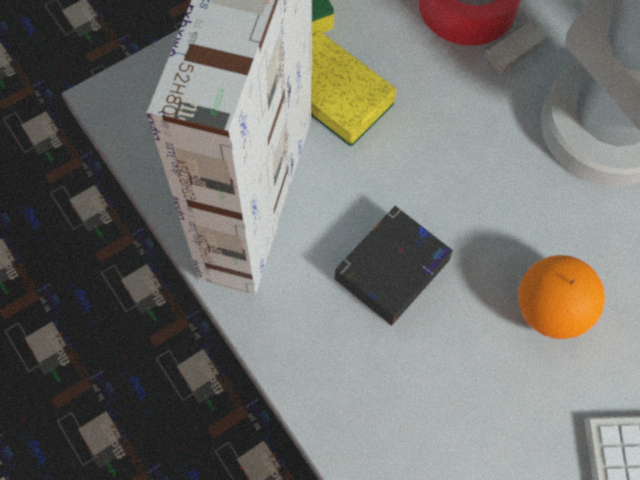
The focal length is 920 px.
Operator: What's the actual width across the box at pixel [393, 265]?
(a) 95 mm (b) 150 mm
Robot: (a) 95 mm
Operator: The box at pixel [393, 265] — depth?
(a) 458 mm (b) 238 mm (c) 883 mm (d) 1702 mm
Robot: (c) 883 mm
